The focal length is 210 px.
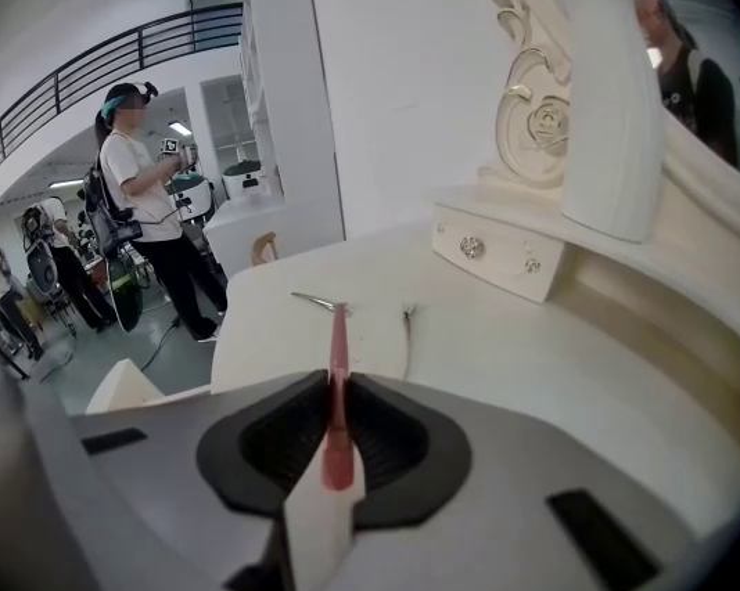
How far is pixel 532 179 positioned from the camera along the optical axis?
21.8 centimetres

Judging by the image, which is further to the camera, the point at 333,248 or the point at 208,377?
the point at 208,377

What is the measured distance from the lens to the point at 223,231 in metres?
0.683

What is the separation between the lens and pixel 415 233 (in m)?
0.368

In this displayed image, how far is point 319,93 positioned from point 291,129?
0.193 m

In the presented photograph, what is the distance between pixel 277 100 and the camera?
534mm

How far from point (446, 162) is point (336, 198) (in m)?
0.617

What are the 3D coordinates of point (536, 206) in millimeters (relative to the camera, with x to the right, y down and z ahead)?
(183, -90, 186)

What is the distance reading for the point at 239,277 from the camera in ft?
0.952

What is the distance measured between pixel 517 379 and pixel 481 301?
9.3cm

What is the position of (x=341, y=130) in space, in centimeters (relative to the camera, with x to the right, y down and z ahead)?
(-9.4, -61.6, 64.0)

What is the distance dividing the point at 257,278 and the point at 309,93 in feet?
2.663

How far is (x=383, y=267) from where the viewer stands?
27.9cm

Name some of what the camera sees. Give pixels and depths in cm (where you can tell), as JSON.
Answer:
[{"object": "thin metal clip", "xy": [315, 299], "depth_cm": 23.2}, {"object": "slim pink stick", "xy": [337, 335]}]

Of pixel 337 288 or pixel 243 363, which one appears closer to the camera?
pixel 243 363

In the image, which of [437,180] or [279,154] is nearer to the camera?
[437,180]

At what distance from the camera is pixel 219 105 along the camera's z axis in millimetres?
1898

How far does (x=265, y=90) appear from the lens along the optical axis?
0.491 meters
